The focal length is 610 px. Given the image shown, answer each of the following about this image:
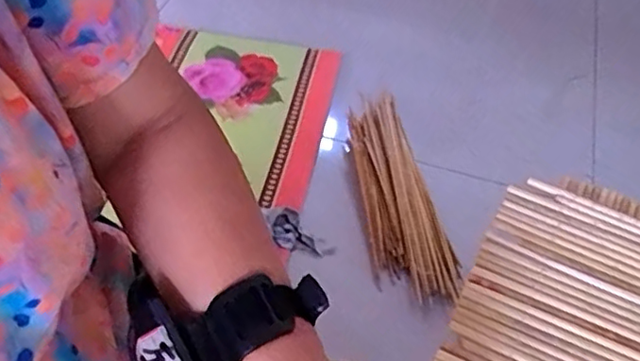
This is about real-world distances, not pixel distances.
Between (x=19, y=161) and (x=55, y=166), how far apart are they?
0.024 metres

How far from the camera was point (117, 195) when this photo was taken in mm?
376

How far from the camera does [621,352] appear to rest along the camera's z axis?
0.421 metres

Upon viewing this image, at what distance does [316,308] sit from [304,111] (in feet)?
2.242

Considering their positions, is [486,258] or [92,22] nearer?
[92,22]

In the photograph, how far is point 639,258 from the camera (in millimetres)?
462

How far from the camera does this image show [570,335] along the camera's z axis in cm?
43.0

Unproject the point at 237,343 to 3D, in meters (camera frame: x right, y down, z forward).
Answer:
(-0.042, 0.083, 0.311)

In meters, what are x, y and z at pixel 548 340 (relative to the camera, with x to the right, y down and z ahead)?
(0.160, 0.112, 0.426)

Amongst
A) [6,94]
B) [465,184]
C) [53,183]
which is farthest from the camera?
[465,184]

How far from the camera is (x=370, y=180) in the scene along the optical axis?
875 mm

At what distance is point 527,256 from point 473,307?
0.207ft

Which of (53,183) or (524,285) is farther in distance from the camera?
(524,285)

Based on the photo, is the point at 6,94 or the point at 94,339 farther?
the point at 94,339

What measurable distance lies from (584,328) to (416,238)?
393 mm

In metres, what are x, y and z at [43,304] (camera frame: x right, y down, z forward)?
(-0.128, 0.058, 0.283)

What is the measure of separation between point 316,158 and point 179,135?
59.7 cm

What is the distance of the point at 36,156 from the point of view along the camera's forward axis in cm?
27.1

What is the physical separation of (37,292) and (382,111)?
75.5 centimetres

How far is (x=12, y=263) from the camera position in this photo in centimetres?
26.0

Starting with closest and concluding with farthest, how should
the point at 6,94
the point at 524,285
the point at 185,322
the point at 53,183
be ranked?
the point at 6,94 → the point at 53,183 → the point at 185,322 → the point at 524,285

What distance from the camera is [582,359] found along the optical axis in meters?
0.419

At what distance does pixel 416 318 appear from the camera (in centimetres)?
78.3
